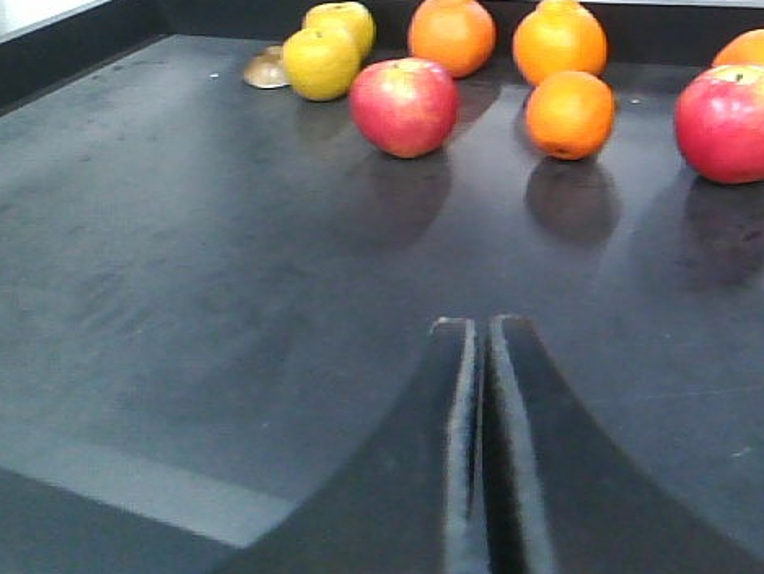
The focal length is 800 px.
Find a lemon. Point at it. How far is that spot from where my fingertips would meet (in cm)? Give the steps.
Where the fingertips would meet: at (475, 378), depth: about 12.0 cm
Lemon: at (321, 56), depth: about 85.5 cm
Ahead = object depth - fingertip depth = 85.5 - 12.0 = 73.5 cm
Right of the fingertips: about -16.3 cm
Down from the fingertips: about -15.8 cm
Straight-line distance = sqrt(ahead^2 + right^2 + down^2) = sqrt(73.5^2 + (-16.3)^2 + (-15.8)^2) = 76.9 cm
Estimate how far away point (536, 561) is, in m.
0.063
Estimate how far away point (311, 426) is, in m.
0.460
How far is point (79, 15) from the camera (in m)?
1.016
